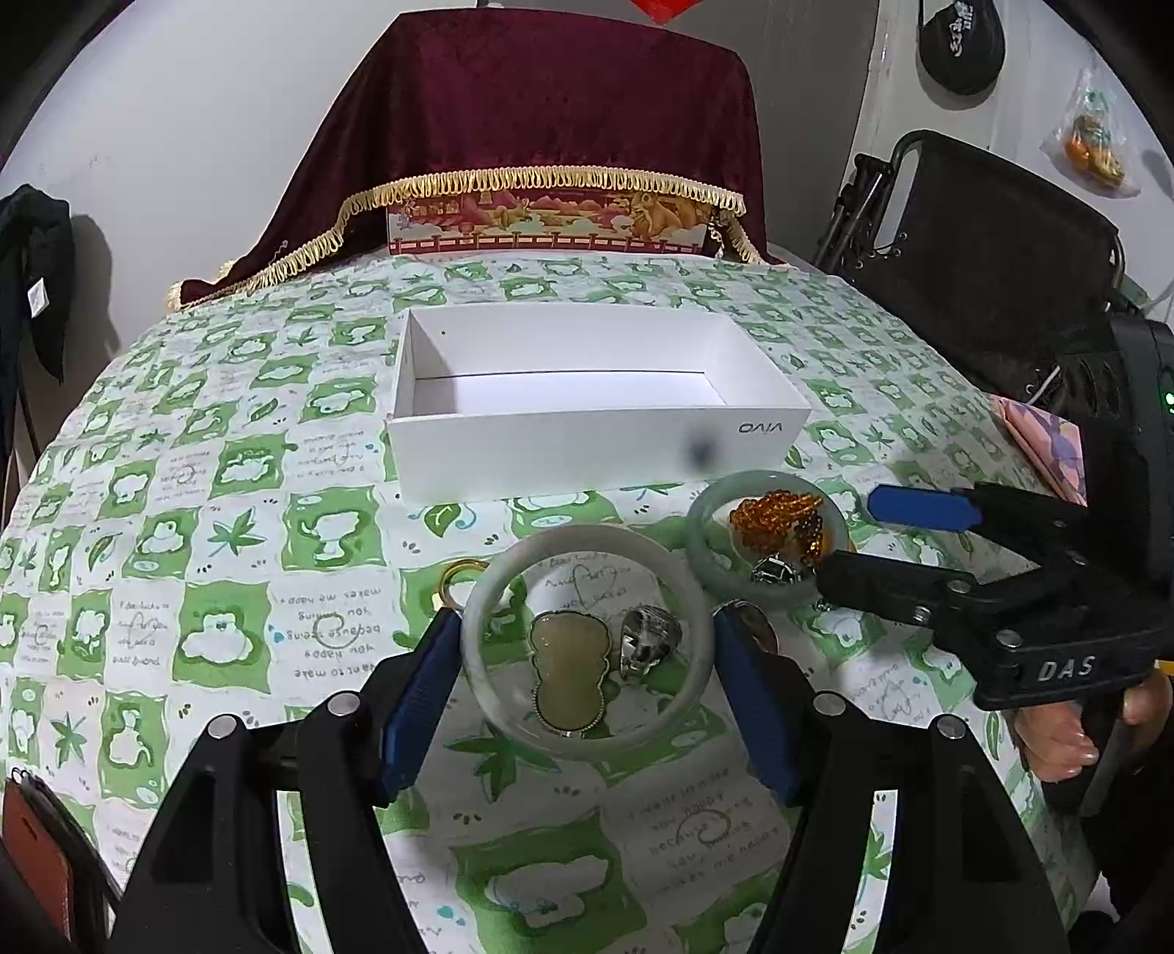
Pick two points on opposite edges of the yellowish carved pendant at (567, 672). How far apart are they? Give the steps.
Real size ≈ 2.3 cm
Endpoints: (537, 672), (607, 672)
Size in the image = 607 - 537 = 70 px
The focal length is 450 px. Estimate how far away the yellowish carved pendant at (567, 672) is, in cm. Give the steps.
Depth = focal length × real size / size in the image = 450 × 2.3 / 70 = 14.8 cm
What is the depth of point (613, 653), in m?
0.146
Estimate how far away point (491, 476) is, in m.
0.178
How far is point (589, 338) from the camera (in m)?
0.244
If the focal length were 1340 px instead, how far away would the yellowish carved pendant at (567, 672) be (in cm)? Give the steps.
Depth = focal length × real size / size in the image = 1340 × 2.3 / 70 = 44.0 cm
